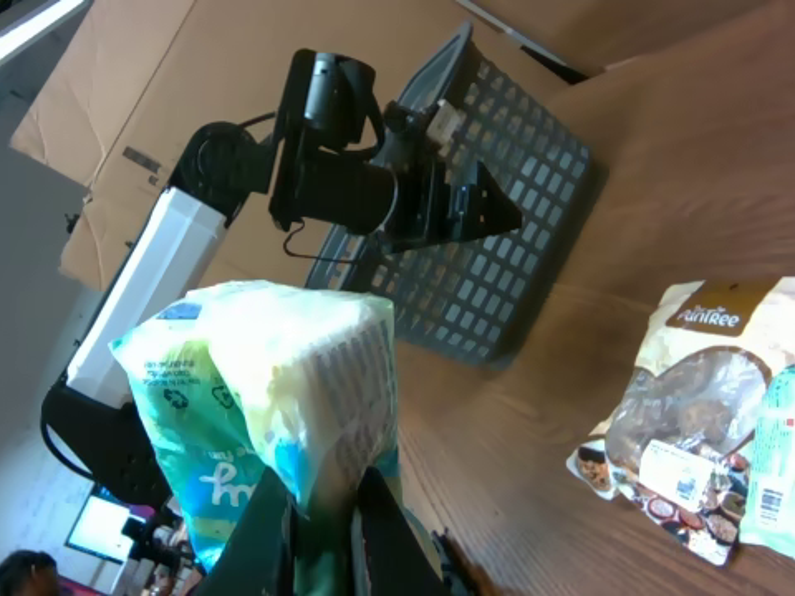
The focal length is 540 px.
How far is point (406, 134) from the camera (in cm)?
48.3
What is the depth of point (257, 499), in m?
0.076
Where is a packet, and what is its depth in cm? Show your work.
Pixel: (732, 331)
Edges: (645, 512), (761, 281)
Size in pixels = sqrt((761 - 645)**2 + (512 - 281)**2) = 258 px
Physical size ~ 21.6 cm
Distance from the camera = focal length * physical size / size in pixels = 540 * 21.6 / 258 = 45.2 cm
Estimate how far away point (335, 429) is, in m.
0.084
